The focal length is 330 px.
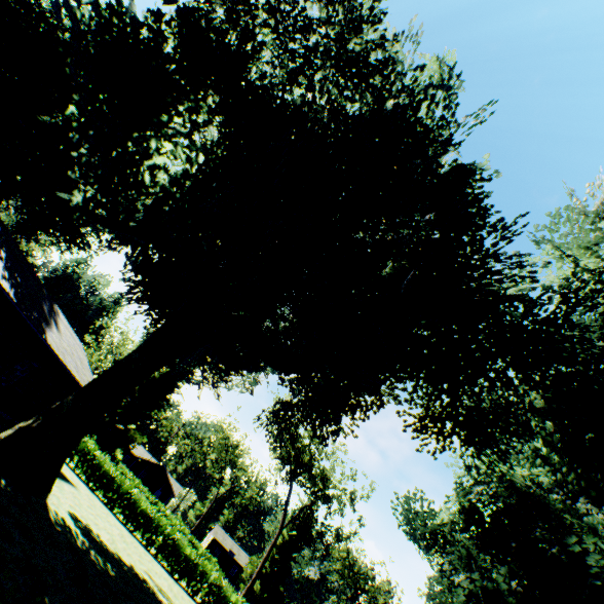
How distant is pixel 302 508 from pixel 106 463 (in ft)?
80.4

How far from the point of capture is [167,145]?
12.6 metres

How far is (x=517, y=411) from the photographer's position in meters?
19.8

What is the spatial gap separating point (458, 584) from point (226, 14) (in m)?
35.1

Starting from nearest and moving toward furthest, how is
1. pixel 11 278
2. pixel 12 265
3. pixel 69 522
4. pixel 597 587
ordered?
pixel 69 522 < pixel 11 278 < pixel 12 265 < pixel 597 587

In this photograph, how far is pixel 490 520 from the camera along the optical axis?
2280 centimetres

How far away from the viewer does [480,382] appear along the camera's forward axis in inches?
825

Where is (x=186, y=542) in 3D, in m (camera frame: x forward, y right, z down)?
(24.59, -8.51, 17.61)

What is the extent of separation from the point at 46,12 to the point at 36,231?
18.7 meters

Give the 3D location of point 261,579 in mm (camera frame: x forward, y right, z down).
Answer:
(44727, -5431, 36721)

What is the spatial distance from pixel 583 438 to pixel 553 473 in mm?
2640

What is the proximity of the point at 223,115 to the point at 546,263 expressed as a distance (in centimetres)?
1626

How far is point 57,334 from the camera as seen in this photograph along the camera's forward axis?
1844cm

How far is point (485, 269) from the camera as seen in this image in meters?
16.4

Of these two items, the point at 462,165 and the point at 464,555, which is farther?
the point at 464,555

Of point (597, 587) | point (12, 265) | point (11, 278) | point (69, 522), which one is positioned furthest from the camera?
point (597, 587)

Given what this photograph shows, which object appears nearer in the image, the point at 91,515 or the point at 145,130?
the point at 145,130

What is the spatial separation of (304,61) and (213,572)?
3164 centimetres

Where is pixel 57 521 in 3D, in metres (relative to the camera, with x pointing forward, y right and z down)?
(11.51, -8.49, 7.56)

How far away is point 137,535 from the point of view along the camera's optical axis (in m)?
24.1

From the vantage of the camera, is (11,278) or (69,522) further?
(11,278)

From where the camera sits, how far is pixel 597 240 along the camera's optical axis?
1872 centimetres

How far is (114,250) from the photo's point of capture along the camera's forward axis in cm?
1974
